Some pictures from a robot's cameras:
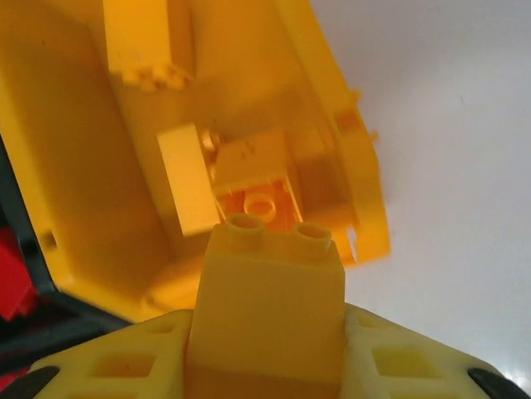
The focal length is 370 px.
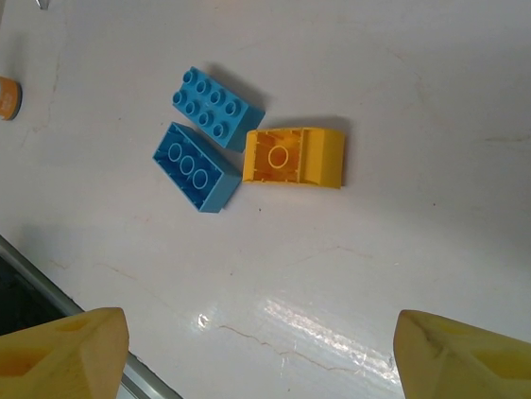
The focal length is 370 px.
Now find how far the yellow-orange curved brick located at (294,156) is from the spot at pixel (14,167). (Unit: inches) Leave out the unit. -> 16.1
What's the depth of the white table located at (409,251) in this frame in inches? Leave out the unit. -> 7.4
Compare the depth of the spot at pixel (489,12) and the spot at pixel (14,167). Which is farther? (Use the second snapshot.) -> spot at pixel (14,167)
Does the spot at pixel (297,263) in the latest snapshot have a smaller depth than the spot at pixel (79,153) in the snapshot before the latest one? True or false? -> false
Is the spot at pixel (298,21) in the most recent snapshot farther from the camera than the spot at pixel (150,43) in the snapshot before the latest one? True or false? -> true
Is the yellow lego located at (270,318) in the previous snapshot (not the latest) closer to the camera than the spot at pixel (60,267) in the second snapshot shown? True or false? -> true
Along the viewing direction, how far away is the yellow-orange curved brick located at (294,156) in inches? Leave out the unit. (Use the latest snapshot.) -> 8.2
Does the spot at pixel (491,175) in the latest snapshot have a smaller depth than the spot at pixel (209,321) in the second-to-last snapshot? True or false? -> false
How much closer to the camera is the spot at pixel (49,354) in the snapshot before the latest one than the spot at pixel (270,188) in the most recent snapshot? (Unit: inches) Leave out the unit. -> 1.9
